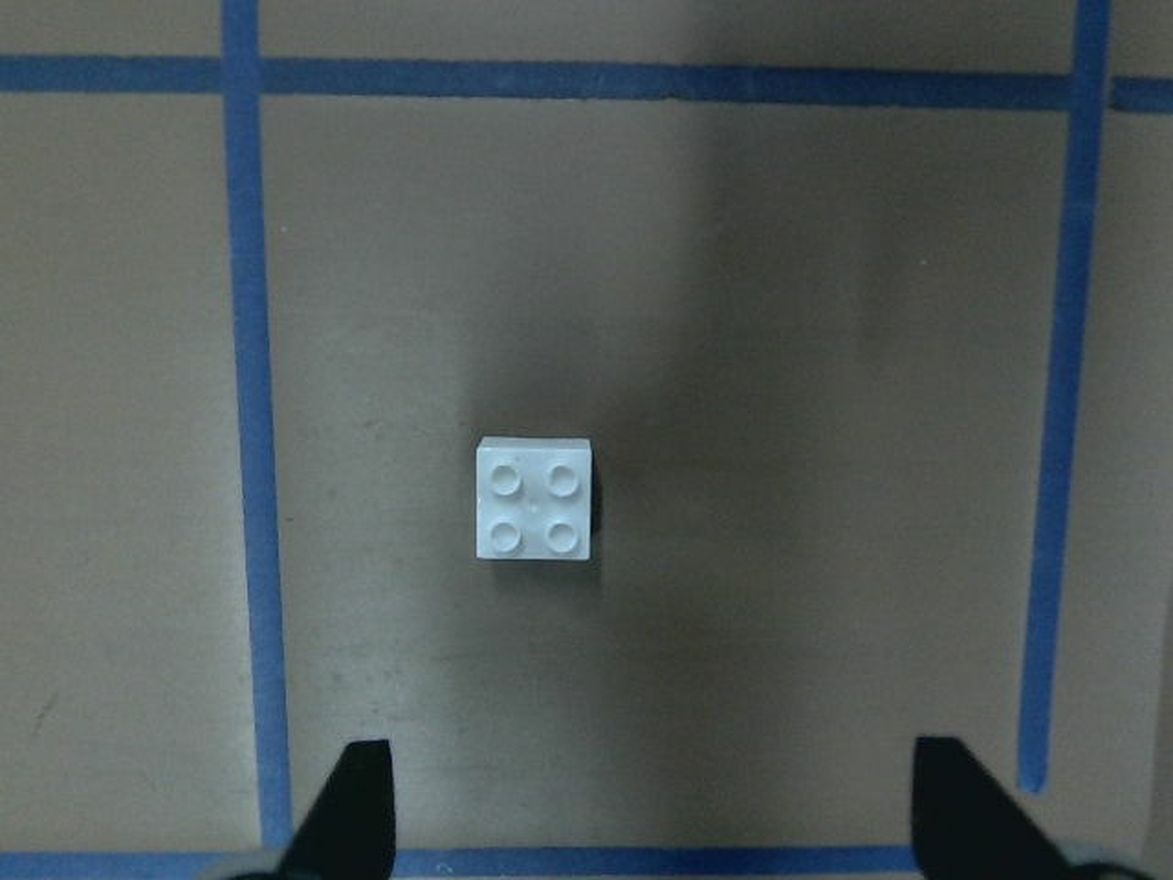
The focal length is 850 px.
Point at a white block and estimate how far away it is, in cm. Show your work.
Location: (532, 481)
Opposite edges: (532, 557), (535, 438)
Span in pixels = sqrt((535 - 532)^2 + (557 - 438)^2) = 119 px
Real span: about 3.3 cm
Distance from the camera = focal length * real span / span in pixels = 850 * 3.3 / 119 = 23.6 cm
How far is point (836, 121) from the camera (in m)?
0.236
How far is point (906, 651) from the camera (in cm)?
26.2
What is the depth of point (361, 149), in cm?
23.4
